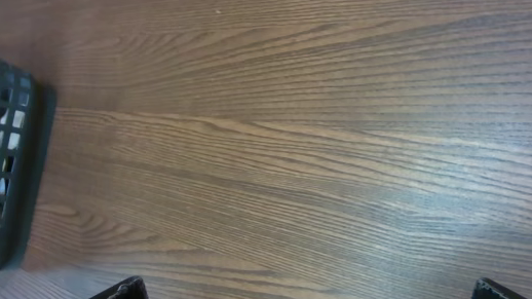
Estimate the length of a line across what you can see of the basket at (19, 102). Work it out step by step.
True size ≈ 32.9 cm
Edge pixels: (18, 69), (18, 263)
Size in pixels = 263 − 69 = 194 px
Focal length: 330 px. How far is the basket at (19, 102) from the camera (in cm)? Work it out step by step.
Distance = focal length × true size / size in pixels = 330 × 32.9 / 194 = 56.0 cm
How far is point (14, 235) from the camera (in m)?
0.55
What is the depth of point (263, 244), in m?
0.38
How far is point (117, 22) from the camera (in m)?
0.54
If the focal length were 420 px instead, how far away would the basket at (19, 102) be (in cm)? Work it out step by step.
Distance = focal length × true size / size in pixels = 420 × 32.9 / 194 = 71.2 cm
